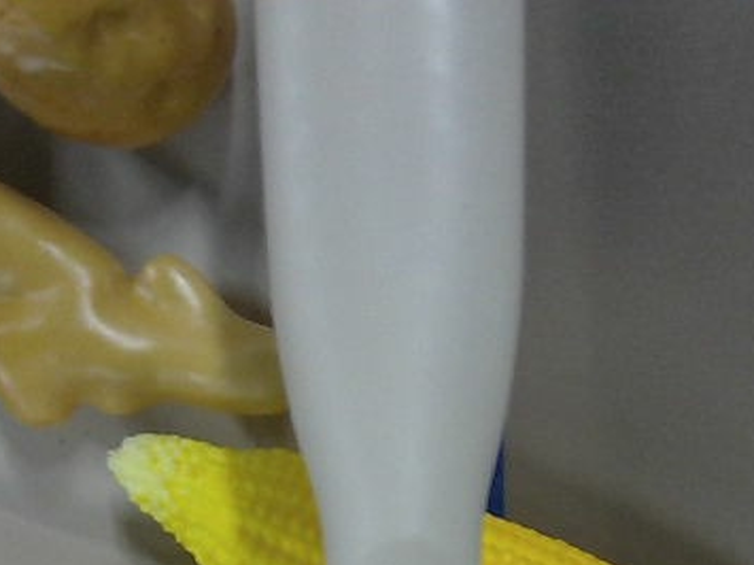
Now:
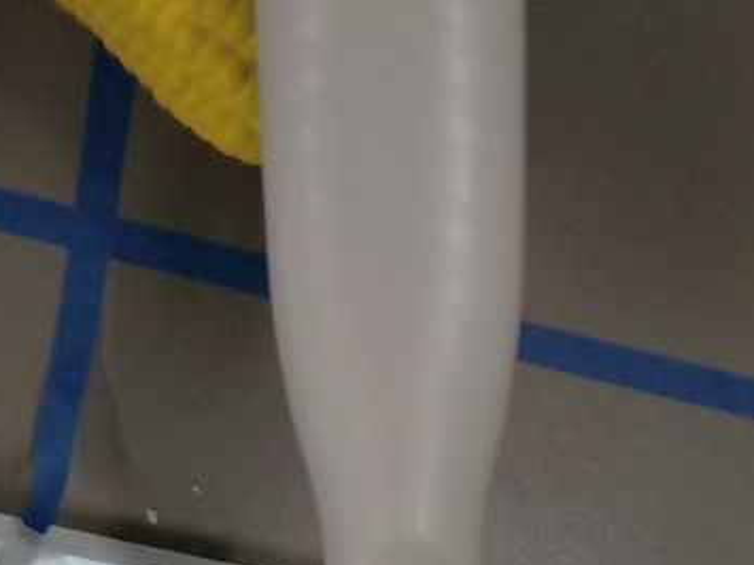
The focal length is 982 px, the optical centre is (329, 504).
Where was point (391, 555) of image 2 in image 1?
moved
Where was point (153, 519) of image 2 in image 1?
out of view
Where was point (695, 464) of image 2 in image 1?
out of view
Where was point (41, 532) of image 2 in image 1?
out of view
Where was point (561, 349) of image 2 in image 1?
out of view
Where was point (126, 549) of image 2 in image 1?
out of view
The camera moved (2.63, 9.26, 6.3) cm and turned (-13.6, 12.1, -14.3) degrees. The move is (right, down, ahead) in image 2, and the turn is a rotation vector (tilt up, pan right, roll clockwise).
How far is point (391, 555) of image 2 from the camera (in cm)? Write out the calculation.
Same point in image 1: it moved, so can't triangulate
Estimated depth ~ 12.1 cm
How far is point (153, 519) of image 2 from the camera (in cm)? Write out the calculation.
Same point in image 1: out of view, so can't triangulate
Estimated depth ~ 26.6 cm
